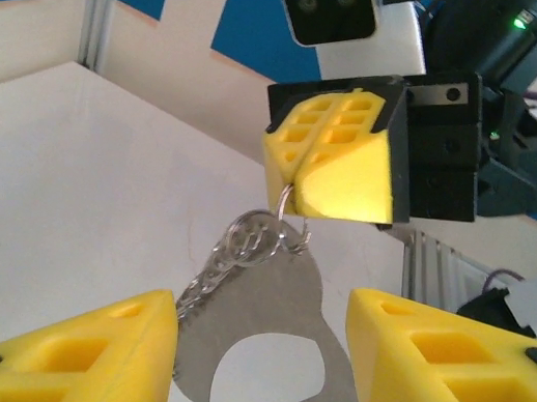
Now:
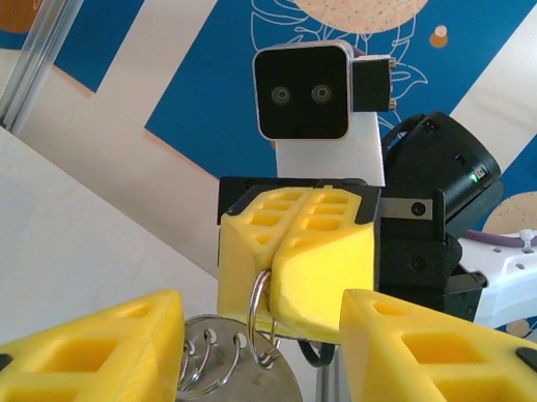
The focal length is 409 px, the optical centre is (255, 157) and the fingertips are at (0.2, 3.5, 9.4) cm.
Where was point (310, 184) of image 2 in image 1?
[343, 88]
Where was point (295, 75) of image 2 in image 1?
out of view
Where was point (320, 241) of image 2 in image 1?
[336, 155]
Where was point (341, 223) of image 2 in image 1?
[358, 133]
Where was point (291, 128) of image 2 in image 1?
[325, 33]
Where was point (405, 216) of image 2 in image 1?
[441, 102]
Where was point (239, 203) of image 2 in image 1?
[277, 118]
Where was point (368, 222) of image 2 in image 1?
[382, 129]
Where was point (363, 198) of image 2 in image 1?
[386, 101]
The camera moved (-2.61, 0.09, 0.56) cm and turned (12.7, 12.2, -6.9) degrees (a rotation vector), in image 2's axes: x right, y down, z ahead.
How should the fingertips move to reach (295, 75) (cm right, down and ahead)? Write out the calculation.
In image 1: out of view, so can't triangulate
Depth by eye ~ 18.0 cm
Right of the camera = (x - centre x) * depth / focal length = (295 - 255) * 18.0 / 409 = 1.8 cm
Down from the camera = (y - centre y) * depth / focal length = (75 - 157) * 18.0 / 409 = -3.6 cm
Offset = (right, down, depth) - fingertips = (1.8, -3.6, 18.0) - (0.2, 3.5, 9.4) = (1.6, -7.1, 8.6) cm
Is that point where the fingertips would close? no
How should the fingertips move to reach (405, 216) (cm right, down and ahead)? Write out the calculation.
In image 1: (441, 102)
Lens distortion: small
With the camera's turn undone = (441, 102) rotated by (-12.7, -12.2, 6.9) degrees = (343, 210)
Disparity in x = 343 - 405 = -62 px
Pixels from centre = 343 - 255 = 88 px
Depth = (focal length * move right - pixels from centre * move ahead) / disparity = (409 * (-2.61) - 88 * 0.56) / (-62) = (-1067.49 - 49.28) / (-62) = -1116.77 / (-62) = 18.0 cm
Right of the camera = (x - centre x) * depth / focal length = (405 - 255) * 18.0 / 409 = 6.6 cm
Down from the camera = (y - centre y) * depth / focal length = (216 - 157) * 18.0 / 409 = 2.6 cm
Offset = (right, down, depth) - fingertips = (6.6, 2.6, 18.0) - (0.2, 3.5, 9.4) = (6.4, -0.9, 8.6) cm
Is that point where the fingertips would close? no
